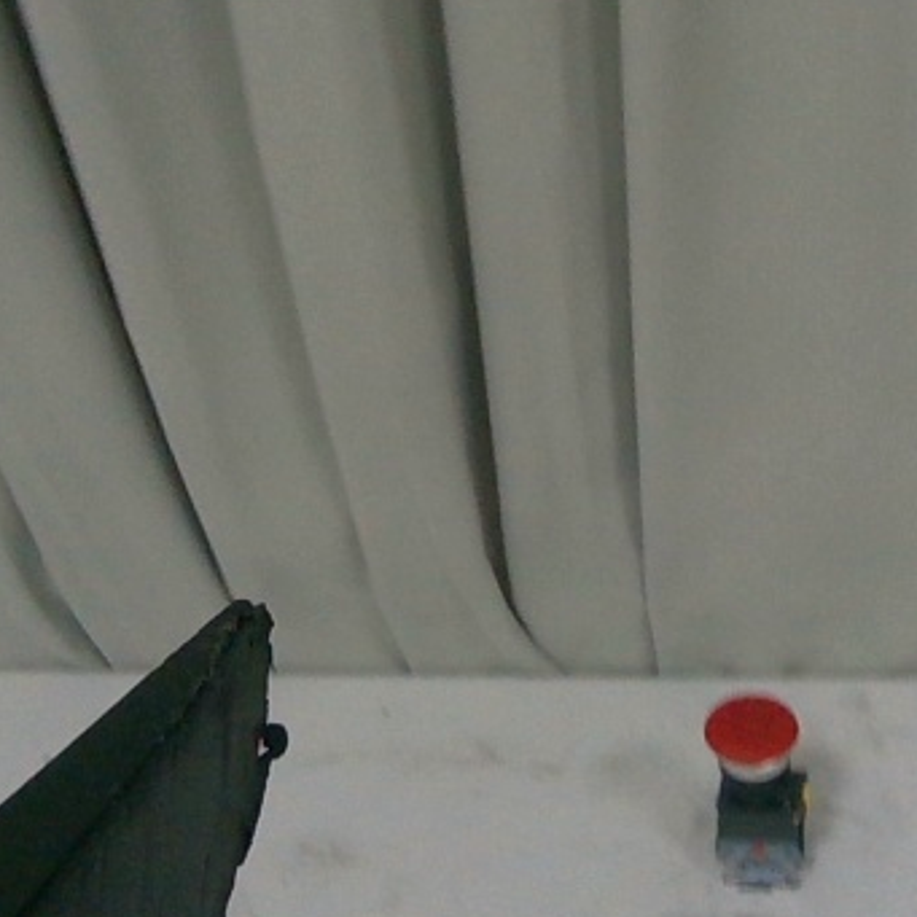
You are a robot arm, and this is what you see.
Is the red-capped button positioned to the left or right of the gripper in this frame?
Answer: right
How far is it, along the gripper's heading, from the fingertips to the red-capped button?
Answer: 0.224 m
